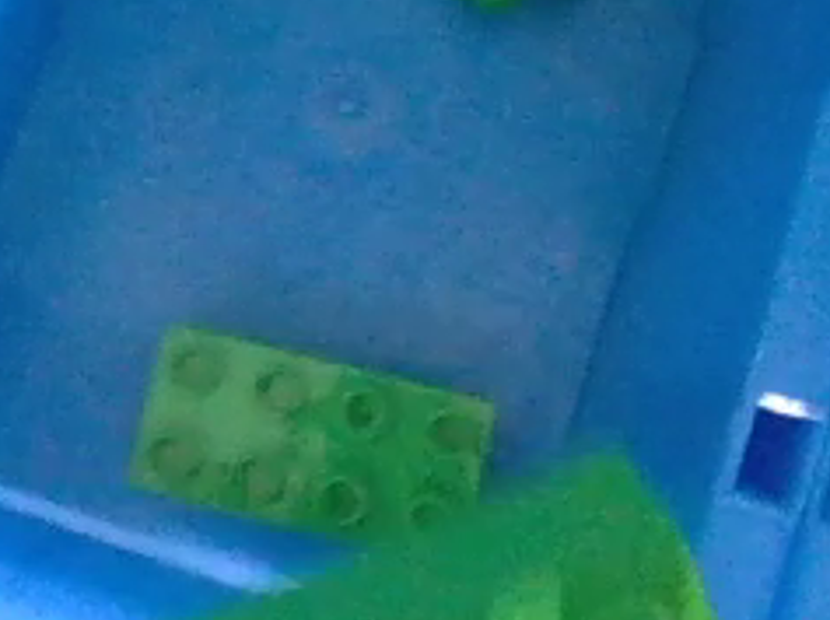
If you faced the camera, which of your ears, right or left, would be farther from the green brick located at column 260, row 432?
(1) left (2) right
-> (1) left
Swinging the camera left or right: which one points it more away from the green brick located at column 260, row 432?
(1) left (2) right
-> (2) right
